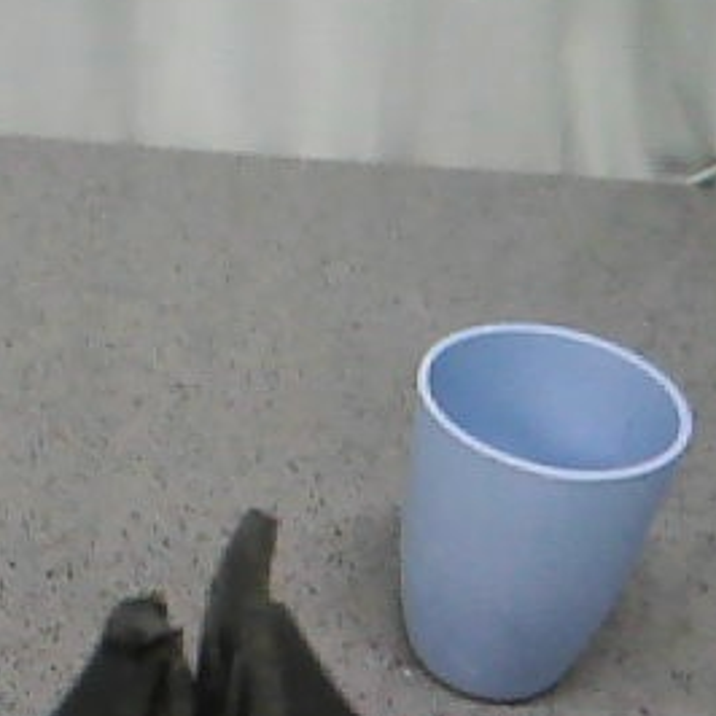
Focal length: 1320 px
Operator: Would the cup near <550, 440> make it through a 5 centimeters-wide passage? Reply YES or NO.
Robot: NO.
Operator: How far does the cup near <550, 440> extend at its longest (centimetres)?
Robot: 11.9 centimeters.
